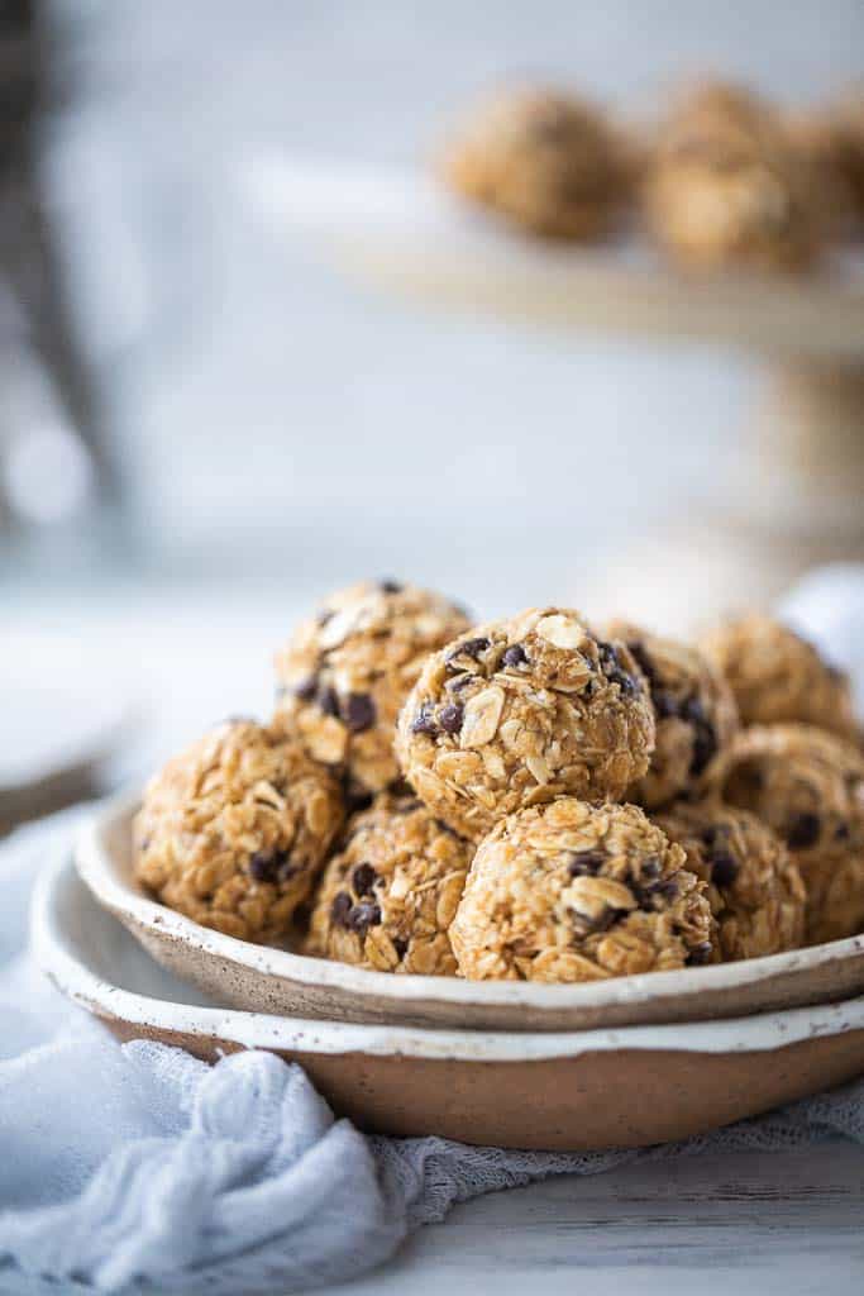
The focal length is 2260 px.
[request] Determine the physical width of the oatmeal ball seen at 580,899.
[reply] Approximately 3.8 cm.
